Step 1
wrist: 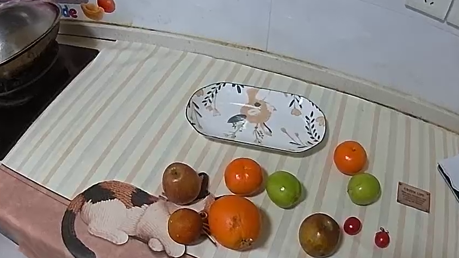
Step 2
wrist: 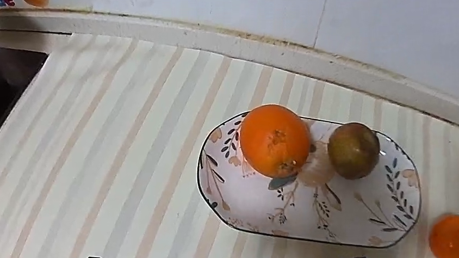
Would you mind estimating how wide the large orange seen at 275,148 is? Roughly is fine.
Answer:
8 cm
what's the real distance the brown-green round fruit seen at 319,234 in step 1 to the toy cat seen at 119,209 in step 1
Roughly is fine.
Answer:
33 cm
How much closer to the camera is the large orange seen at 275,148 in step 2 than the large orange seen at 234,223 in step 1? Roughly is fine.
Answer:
12 cm
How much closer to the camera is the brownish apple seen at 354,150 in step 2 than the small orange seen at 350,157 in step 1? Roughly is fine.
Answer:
21 cm
